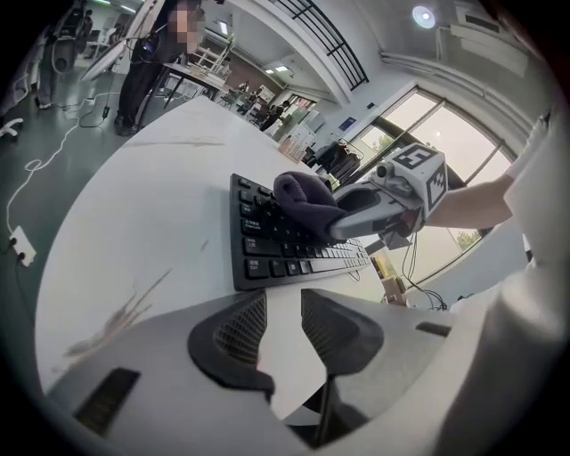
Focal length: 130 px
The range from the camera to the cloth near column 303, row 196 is 13.0cm.
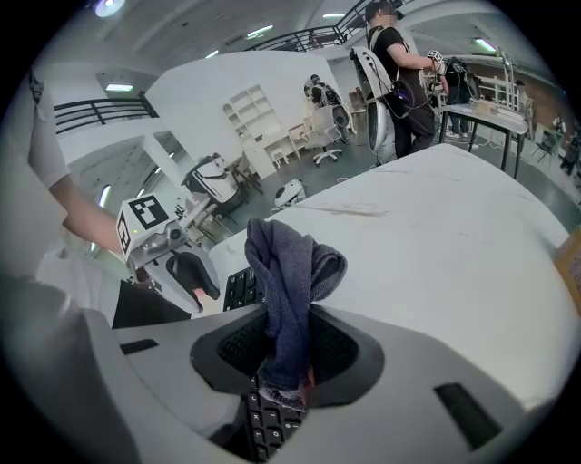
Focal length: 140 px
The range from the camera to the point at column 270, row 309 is 9.2cm.
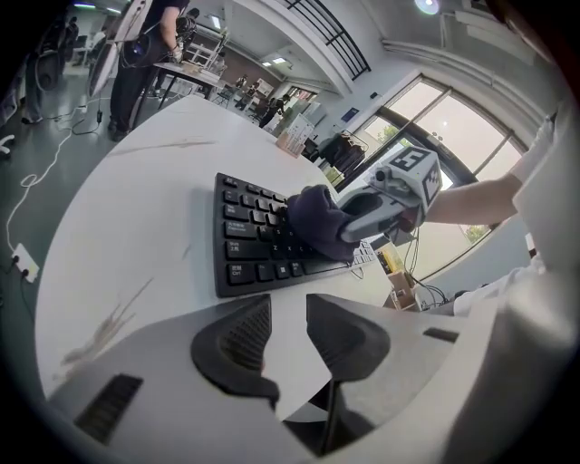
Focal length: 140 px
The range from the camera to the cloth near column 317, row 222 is 15.4cm.
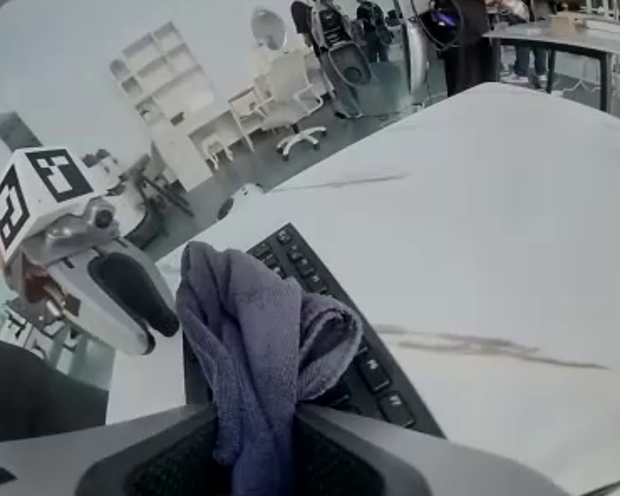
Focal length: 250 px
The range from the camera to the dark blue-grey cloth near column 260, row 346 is 9.5cm.
